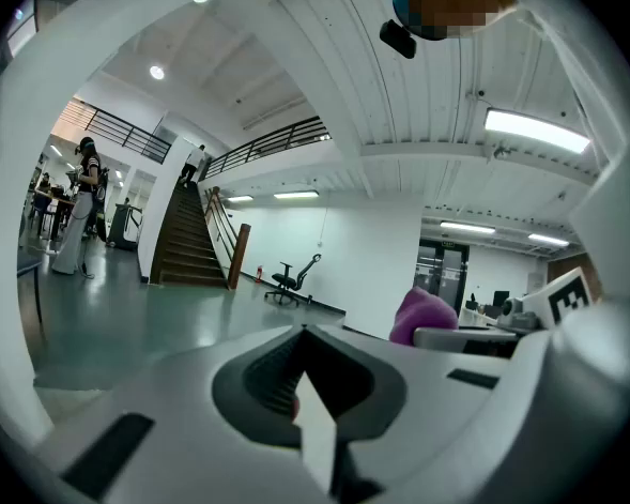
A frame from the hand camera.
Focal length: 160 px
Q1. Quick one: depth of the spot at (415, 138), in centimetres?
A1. 159.3 centimetres

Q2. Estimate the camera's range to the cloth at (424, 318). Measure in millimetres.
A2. 149 millimetres

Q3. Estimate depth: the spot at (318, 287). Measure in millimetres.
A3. 3303 millimetres

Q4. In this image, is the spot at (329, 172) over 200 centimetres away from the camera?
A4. yes

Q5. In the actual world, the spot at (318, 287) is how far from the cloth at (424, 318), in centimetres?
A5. 322.3 centimetres

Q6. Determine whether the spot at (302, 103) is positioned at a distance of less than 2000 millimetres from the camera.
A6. no

